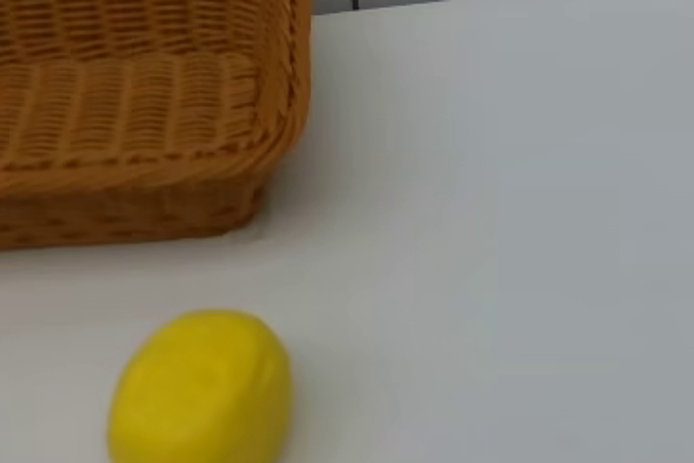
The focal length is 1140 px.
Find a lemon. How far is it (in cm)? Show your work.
Location: (197, 412)
Edge pixels: (109, 414), (292, 414)
Size in the image = 292 − 109 = 183 px
Real size ≈ 6.7 cm
Distance = focal length × real size ÷ size in the image = 1140 × 6.7 ÷ 183 = 41.7 cm
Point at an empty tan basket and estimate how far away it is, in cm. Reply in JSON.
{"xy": [81, 98], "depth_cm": 61.7}
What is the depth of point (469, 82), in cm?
62.9
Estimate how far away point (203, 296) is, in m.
0.516
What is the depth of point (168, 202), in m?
0.511
